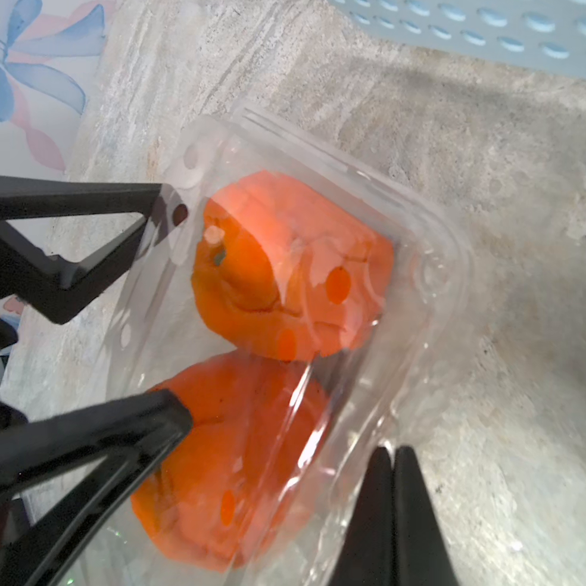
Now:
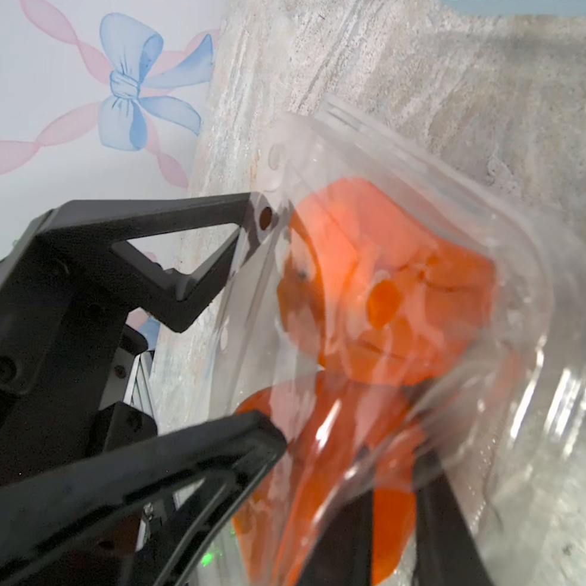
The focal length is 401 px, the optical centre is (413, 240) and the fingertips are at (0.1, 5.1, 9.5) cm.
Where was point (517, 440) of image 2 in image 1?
[405, 404]
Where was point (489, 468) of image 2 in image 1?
[383, 429]
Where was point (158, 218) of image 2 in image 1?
[51, 200]
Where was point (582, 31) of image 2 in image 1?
[467, 68]
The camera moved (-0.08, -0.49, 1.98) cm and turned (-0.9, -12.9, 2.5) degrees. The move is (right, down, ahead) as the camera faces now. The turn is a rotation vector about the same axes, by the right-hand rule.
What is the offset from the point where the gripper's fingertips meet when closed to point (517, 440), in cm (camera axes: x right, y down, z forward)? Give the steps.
Match in image 1: (405, 404)
Lens distortion: small
With the camera's turn undone = (405, 404) rotated by (0.9, 12.9, -2.5) degrees = (503, 399)
Parallax in y = 399 - 440 = -41 px
Pixels from centre = 399 - 240 = 159 px
Depth = (focal length * move down - pixels from centre * move ahead) / parallax = (401 * (-0.49) - 159 * 1.98) / (-41) = (-196.49 - 314.82) / (-41) = -511.31 / (-41) = 12.5 cm
Right of the camera ~ 3.2 cm
Down from the camera ~ 5.8 cm
Offset = (right, down, depth) - fingertips = (3.2, 5.8, 12.5) - (0.1, 5.1, 9.5) = (3.1, 0.7, 3.0) cm
If I closed now, would that point be between the fingertips? no
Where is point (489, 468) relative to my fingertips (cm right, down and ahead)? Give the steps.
Match in image 1: (383, 429)
Lens distortion: small
With the camera's turn undone = (383, 429) rotated by (0.9, 12.9, -2.5) degrees = (482, 422)
Parallax in y = 422 - 468 = -46 px
Pixels from centre = 422 - 240 = 182 px
Depth = (focal length * move down - pixels from centre * move ahead) / parallax = (401 * (-0.49) - 182 * 1.98) / (-46) = (-196.49 - 360.36) / (-46) = -556.85 / (-46) = 12.1 cm
Right of the camera ~ 2.3 cm
Down from the camera ~ 6.4 cm
Offset = (right, down, depth) - fingertips = (2.3, 6.4, 12.1) - (0.1, 5.1, 9.5) = (2.2, 1.3, 2.6) cm
If I closed now, would that point be between the fingertips? no
